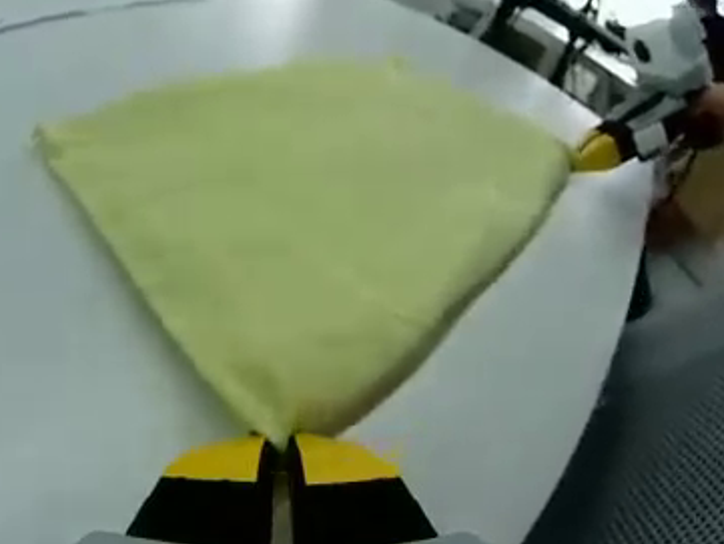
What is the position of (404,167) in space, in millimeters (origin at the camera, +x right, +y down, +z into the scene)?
(27, -64, 260)

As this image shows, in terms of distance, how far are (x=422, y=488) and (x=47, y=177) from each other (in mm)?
220

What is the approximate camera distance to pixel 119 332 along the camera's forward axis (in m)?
0.136

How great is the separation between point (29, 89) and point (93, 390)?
9.40 inches

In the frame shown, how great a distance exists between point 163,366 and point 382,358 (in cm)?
8.1

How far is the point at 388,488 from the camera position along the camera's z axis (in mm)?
85

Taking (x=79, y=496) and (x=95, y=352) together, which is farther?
(x=95, y=352)

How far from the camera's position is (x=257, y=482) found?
85 mm

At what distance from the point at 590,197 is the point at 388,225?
9.13 inches

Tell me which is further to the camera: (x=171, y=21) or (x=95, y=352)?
(x=171, y=21)

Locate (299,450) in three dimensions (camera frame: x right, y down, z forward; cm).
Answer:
(-1.5, 4.6, 10.2)

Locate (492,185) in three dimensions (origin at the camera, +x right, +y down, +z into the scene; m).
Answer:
(0.092, -0.058, 0.281)

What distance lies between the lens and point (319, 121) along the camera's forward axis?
26.8cm

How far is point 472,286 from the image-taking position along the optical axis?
0.206 m

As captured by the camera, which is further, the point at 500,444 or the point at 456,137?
the point at 456,137

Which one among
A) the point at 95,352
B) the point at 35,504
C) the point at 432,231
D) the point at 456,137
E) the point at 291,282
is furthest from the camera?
the point at 456,137

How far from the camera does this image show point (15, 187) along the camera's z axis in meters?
0.155

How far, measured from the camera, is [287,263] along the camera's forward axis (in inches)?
6.93

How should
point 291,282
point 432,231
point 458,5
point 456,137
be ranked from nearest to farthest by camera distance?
point 291,282, point 432,231, point 456,137, point 458,5

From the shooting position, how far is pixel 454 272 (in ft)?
0.678

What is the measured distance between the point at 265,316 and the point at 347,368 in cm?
3.6

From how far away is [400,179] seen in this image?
9.80 inches

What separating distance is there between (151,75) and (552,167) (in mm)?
332
